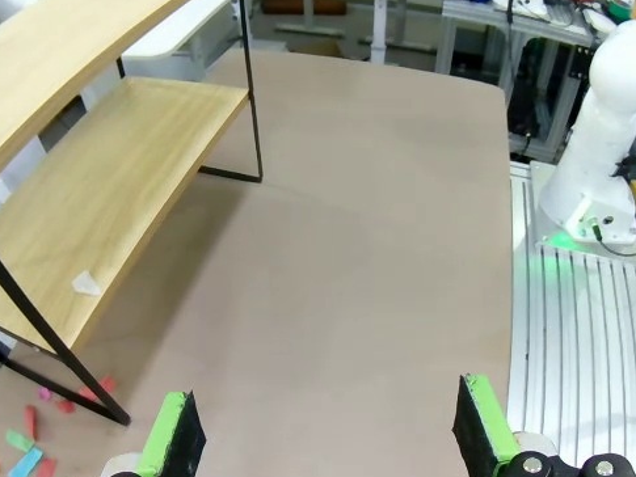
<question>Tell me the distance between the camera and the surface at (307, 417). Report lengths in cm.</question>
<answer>It's 47.8 centimeters away.</answer>
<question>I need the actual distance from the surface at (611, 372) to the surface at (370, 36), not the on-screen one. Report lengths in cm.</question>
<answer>291.9 centimeters</answer>
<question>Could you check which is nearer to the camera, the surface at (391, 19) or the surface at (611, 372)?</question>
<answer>The surface at (611, 372) is closer.</answer>
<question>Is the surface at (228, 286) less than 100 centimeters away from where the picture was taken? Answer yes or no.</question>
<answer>yes</answer>
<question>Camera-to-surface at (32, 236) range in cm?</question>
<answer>It's roughly 42.9 centimeters from the lens.</answer>
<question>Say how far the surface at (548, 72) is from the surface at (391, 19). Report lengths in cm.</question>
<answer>It's about 132.0 centimeters.</answer>
